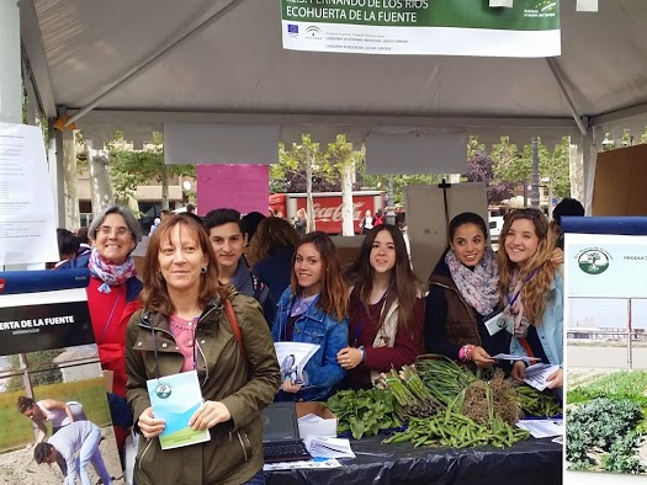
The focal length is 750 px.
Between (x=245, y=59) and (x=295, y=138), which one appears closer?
(x=245, y=59)

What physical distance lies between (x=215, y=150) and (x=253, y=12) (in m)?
2.16

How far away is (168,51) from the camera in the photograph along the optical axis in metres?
6.21

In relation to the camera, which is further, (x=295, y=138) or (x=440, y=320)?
(x=295, y=138)

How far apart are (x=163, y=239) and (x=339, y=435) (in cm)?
117

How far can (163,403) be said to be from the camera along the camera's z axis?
2107mm

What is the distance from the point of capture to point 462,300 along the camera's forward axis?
336 centimetres

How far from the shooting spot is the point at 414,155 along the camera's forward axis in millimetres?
8477

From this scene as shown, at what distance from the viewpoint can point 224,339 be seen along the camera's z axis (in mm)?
2215

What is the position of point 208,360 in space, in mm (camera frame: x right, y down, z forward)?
(-331, 340, 2179)

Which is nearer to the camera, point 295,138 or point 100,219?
point 100,219

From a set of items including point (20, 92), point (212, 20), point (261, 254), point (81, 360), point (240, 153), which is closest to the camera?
point (81, 360)

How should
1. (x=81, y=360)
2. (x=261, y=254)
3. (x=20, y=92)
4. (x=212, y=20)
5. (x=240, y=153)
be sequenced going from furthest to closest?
(x=240, y=153) > (x=212, y=20) > (x=261, y=254) > (x=20, y=92) > (x=81, y=360)

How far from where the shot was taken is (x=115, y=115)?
770cm

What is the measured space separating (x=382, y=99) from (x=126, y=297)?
213 inches

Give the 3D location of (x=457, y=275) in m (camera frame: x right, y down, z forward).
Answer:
(0.61, 0.15, 3.44)

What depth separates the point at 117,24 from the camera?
5425mm

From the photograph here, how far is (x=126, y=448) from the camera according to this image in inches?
101

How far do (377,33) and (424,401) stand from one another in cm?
155

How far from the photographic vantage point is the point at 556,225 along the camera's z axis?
14.3 ft

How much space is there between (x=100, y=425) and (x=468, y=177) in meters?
45.0

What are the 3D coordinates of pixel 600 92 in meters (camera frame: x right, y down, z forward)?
(2.92, -1.57, 7.94)

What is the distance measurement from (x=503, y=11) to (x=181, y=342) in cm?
205
